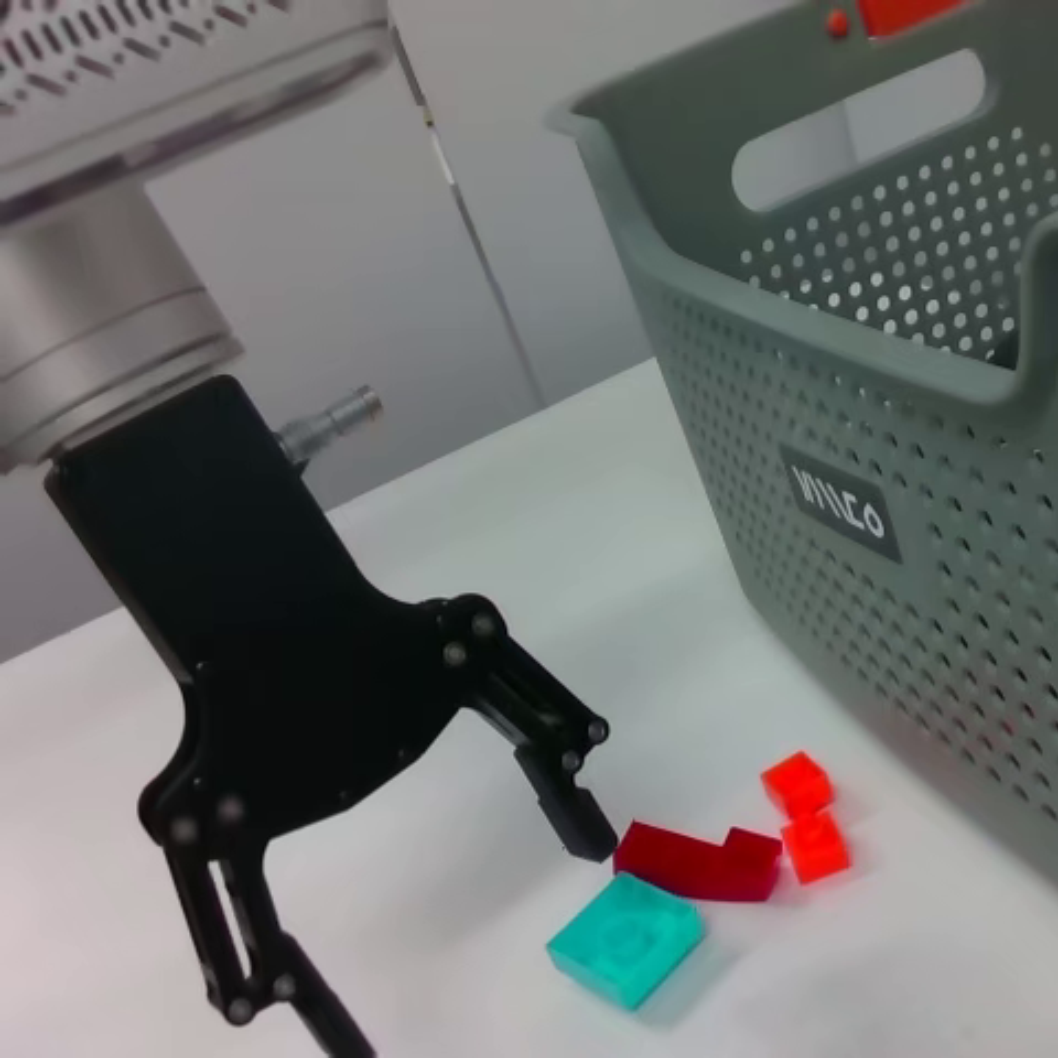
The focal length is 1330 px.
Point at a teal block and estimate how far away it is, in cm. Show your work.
Position in the image: (633, 935)
Edge pixels: (583, 984), (672, 895)
Span in pixels = sqrt((672 - 583)^2 + (984 - 895)^2) = 126 px
True span: about 3.3 cm
Distance = focal length * true span / span in pixels = 1330 * 3.3 / 126 = 34.8 cm
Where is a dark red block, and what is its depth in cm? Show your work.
Position in the image: (693, 869)
Edge pixels: (693, 898), (697, 841)
Span in pixels = sqrt((697 - 693)^2 + (898 - 841)^2) = 57 px
True span: about 1.6 cm
Distance = focal length * true span / span in pixels = 1330 * 1.6 / 57 = 37.3 cm
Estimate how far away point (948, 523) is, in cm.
29.1
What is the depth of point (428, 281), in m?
0.791
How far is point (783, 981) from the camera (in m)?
0.353
